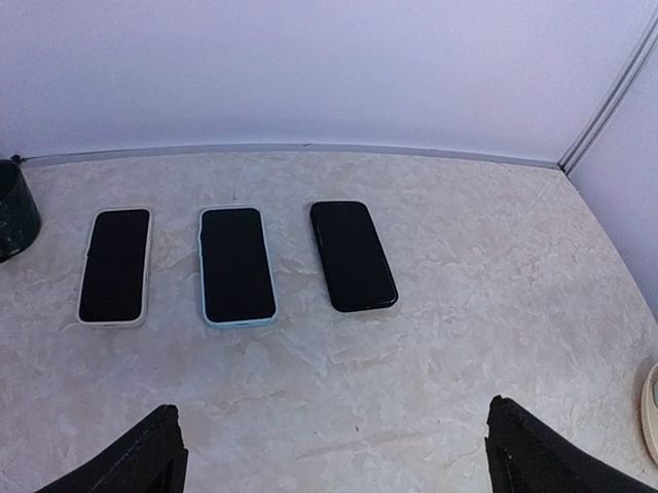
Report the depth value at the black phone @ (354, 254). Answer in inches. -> 16.5 inches
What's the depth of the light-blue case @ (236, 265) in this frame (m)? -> 0.375 meters
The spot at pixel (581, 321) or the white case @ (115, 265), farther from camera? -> the spot at pixel (581, 321)
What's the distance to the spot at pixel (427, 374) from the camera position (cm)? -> 35.7 centimeters
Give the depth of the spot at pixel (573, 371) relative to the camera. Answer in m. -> 0.393 meters
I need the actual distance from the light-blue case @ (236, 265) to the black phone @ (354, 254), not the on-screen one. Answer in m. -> 0.134 meters
